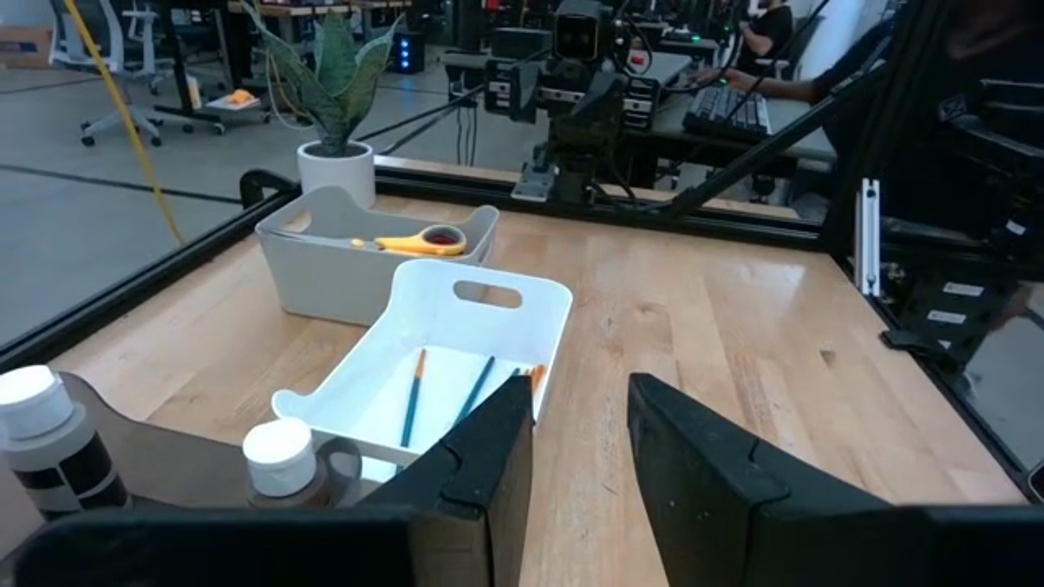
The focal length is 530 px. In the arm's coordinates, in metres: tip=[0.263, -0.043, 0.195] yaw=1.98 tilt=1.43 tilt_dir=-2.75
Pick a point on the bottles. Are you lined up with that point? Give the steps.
Bottles: at (281, 460)
Going straight down, the gripper lands: below the image
Offset right in the image ≈ -0.099 m
Offset up in the image ≈ 0.071 m
Image right, in the arm's axes = (cos(yaw), sin(yaw)) = (cos(1.98), sin(1.98)) = (-0.398, 0.917)
Image up, in the arm's axes = (-sin(yaw), cos(yaw)) = (-0.917, -0.398)
Move = offset right × image right + offset up × image up = -0.099 × (-0.398, 0.917) + 0.071 × (-0.917, -0.398) = (-0.026, -0.119) m
New position = tip + move = (0.263, -0.043) + (-0.026, -0.119) = (0.237, -0.162) m
Length of the move = √((-0.026)² + (-0.119)²) = 0.122 m
Lined up (within 0.02 m)? 0.122 ≥ 0.02, so no
